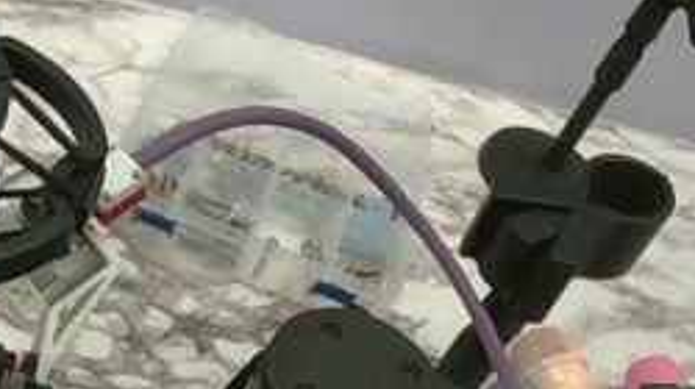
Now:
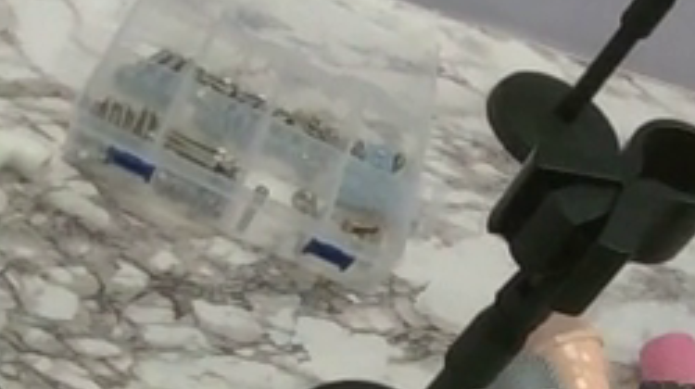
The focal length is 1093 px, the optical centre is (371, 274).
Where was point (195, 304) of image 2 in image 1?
[216, 342]
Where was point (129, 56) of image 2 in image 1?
[150, 127]
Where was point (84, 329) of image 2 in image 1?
[118, 366]
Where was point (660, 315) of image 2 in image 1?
[645, 342]
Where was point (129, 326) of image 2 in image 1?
[158, 363]
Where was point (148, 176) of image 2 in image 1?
[170, 231]
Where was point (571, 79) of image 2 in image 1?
[555, 131]
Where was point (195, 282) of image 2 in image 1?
[216, 323]
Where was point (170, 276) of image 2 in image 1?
[193, 319]
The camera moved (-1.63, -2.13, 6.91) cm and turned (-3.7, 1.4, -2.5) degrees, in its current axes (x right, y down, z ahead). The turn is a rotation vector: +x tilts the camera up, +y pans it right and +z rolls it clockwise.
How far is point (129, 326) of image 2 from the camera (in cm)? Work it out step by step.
Same point in image 1: (158, 363)
Lens distortion: small
Without the rotation = (158, 363) rotated by (3.7, -1.4, 2.5) degrees = (129, 283)
Disparity in y = 283 - 326 = -43 px
Pixels from centre = 283 - 274 = 9 px
Depth = (focal length * move down - pixels from centre * move ahead) / disparity = (1093 * (-2.13) - 9 * 6.91) / (-43) = (-2328.09 - 62.19) / (-43) = -2390.28 / (-43) = 55.6 cm
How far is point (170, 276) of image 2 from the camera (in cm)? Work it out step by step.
Same point in image 1: (193, 319)
Lens distortion: small
Without the rotation = (193, 319) rotated by (3.7, -1.4, 2.5) degrees = (165, 240)
Disparity in y = 240 - 276 = -36 px
Pixels from centre = 240 - 274 = -34 px
Depth = (focal length * move down - pixels from centre * move ahead) / disparity = (1093 * (-2.13) - (-34) * 6.91) / (-36) = (-2328.09 - (-234.94)) / (-36) = -2093.15 / (-36) = 58.1 cm
